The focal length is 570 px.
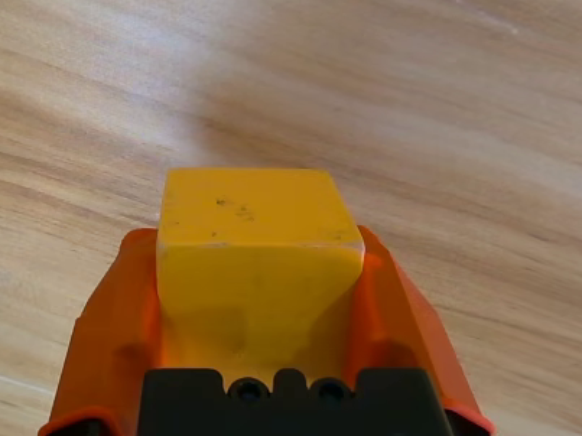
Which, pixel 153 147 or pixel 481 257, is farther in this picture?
pixel 481 257

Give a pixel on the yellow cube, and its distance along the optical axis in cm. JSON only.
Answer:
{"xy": [254, 254], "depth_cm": 11.4}

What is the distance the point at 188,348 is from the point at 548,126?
0.132 metres

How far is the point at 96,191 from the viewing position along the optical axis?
0.190 m

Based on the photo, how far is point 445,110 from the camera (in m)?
0.181

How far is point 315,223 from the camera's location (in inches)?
4.78

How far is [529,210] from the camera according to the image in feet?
0.650

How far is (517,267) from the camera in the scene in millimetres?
209

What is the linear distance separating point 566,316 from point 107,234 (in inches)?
6.72

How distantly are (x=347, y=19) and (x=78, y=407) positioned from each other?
0.129 m

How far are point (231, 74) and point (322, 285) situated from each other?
0.083 meters

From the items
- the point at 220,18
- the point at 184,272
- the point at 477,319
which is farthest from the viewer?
the point at 477,319

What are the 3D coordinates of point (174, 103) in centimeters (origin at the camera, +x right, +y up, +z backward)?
(-3.7, 3.6, -17.7)

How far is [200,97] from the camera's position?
176 millimetres

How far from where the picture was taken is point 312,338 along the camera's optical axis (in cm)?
12.6

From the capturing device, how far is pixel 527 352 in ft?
0.746

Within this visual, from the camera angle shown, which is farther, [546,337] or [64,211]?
[546,337]

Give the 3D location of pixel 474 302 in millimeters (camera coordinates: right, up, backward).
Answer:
(66, -31, -216)
